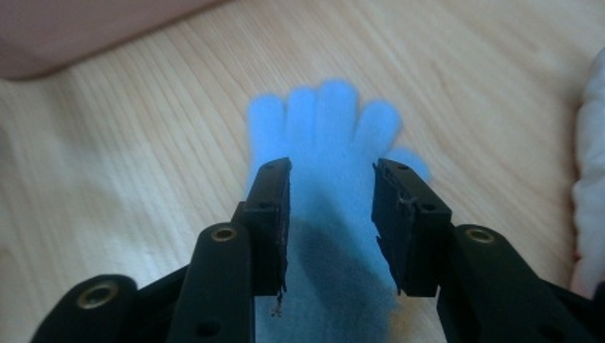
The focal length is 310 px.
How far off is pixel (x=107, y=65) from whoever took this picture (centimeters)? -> 17.1 centimeters.
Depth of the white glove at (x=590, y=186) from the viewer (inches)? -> 4.9 inches.
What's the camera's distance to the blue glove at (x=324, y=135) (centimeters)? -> 14.3 centimeters.
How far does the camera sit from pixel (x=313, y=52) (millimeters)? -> 174 millimeters.
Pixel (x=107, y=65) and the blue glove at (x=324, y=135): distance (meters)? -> 0.129 meters.
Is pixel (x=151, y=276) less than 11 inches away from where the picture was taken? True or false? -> True.
